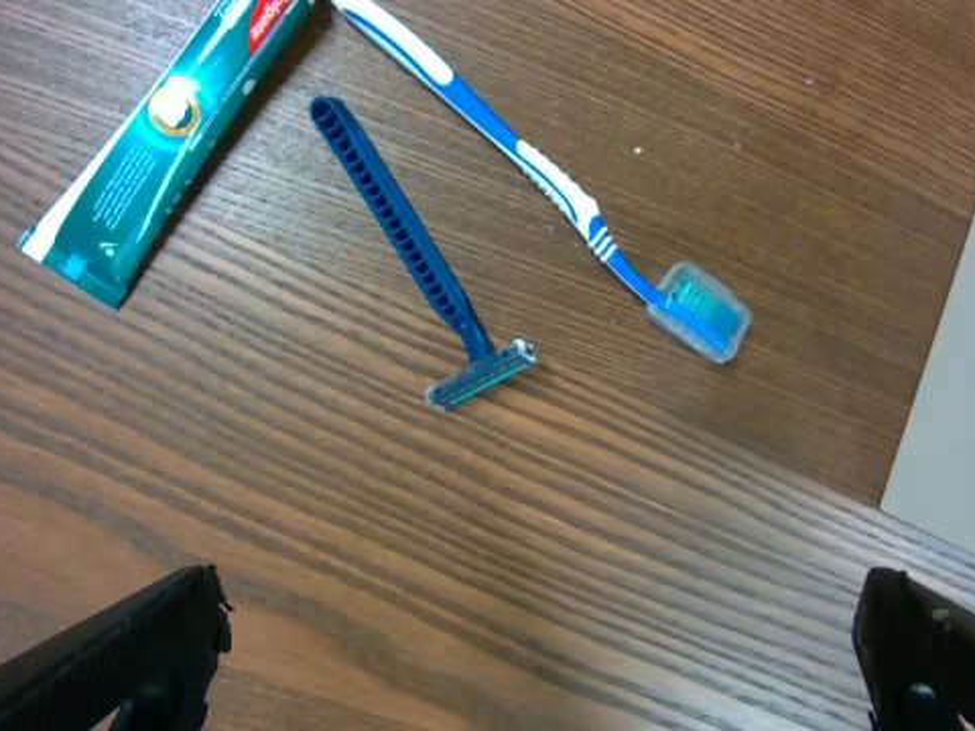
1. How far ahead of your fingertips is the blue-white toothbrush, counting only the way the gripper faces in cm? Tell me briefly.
Estimated 15.5 cm.
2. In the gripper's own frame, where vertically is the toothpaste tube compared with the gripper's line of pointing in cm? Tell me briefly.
A correction of 1.7 cm up.
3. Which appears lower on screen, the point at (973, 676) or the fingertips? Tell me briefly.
In the frame, the point at (973, 676) appears lower than the fingertips.
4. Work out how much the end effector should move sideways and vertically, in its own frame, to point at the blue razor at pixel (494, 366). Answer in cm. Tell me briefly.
Shift 1.7 cm to the left and 2.9 cm down.
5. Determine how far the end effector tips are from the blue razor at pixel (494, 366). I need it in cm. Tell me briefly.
Close to 14.0 cm.
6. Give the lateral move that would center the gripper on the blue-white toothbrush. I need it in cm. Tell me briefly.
My estimate is 5.5 cm to the right.
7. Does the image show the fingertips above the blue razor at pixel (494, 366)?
No.
